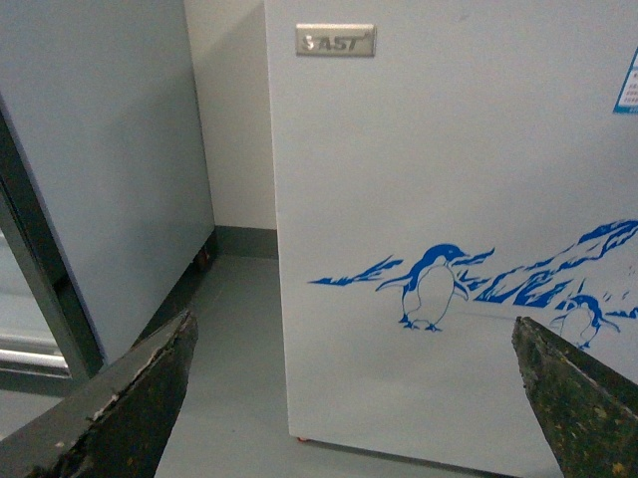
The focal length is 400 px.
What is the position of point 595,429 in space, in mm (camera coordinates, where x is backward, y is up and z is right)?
(-75, -35, 52)

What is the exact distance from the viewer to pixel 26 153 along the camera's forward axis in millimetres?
496

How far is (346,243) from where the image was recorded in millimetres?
442

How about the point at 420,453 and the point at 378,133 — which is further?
the point at 420,453

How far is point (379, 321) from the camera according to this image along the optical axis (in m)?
0.49

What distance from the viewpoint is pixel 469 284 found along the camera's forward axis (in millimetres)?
438

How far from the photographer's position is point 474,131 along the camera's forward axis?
0.35 meters

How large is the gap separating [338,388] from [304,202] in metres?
0.29

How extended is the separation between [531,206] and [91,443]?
1.332ft

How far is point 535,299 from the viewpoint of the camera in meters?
0.43

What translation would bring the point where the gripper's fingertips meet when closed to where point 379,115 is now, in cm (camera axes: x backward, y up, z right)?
(-25.4, 13.8, 4.5)

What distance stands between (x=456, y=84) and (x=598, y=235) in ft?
0.68

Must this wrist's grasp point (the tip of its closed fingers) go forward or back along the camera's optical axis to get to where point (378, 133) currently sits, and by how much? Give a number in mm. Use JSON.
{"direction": "forward", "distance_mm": 265}

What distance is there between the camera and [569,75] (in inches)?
12.23

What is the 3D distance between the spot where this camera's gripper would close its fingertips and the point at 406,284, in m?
0.36

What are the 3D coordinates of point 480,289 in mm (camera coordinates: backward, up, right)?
(-437, -49, 179)

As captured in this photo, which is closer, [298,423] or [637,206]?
[637,206]

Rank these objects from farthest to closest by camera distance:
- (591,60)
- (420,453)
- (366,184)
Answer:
(420,453), (366,184), (591,60)

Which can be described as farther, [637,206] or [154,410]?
[637,206]

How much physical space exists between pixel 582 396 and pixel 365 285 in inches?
15.20

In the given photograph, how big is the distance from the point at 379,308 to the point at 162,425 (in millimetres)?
408

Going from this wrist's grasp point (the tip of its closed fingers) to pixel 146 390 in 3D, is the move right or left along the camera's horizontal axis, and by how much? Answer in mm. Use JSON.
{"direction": "left", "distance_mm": 42}

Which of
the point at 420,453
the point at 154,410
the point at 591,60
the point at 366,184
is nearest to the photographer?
the point at 154,410

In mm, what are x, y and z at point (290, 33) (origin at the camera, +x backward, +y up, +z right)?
(-329, 176, -23)

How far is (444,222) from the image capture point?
0.41m

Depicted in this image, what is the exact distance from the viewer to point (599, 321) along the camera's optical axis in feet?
1.41

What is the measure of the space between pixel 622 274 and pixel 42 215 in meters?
0.70
